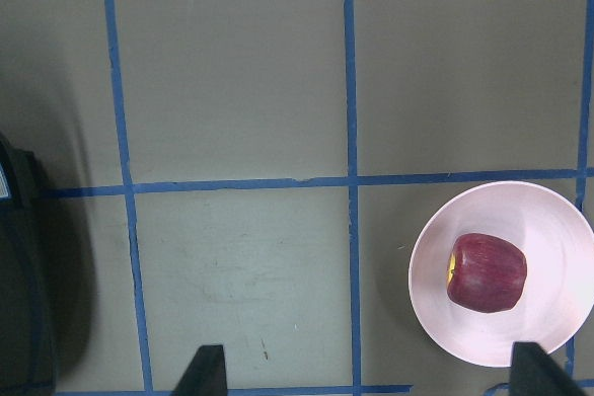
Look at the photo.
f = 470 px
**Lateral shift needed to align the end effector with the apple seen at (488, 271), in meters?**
Roughly 0.126 meters right.

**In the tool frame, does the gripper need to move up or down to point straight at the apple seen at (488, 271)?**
Go down.

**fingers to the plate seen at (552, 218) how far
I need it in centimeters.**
Something like 40.4 centimeters.

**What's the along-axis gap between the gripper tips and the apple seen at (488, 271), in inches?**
11.0 inches along the approach axis.

